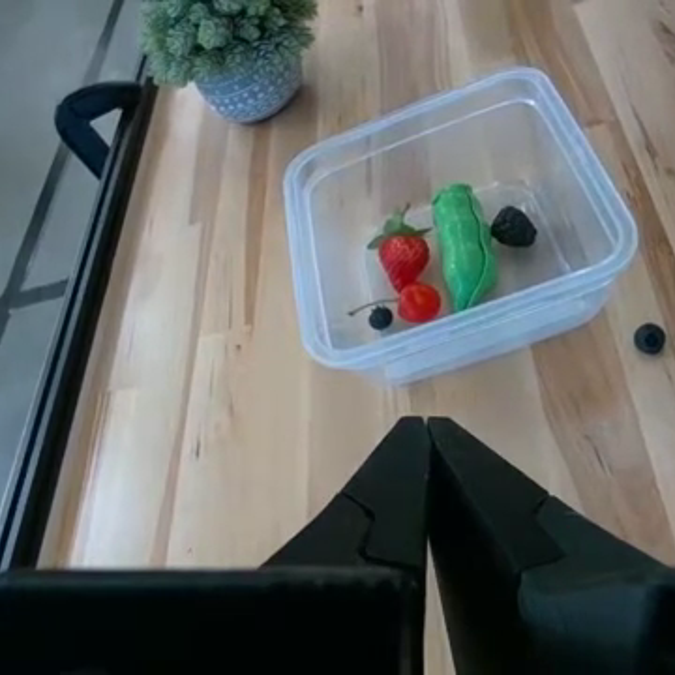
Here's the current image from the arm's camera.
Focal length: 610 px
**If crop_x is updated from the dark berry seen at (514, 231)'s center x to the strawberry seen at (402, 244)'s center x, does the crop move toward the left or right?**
left

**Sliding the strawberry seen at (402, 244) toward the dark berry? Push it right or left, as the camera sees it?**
right

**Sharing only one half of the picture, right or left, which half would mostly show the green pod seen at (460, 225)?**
right

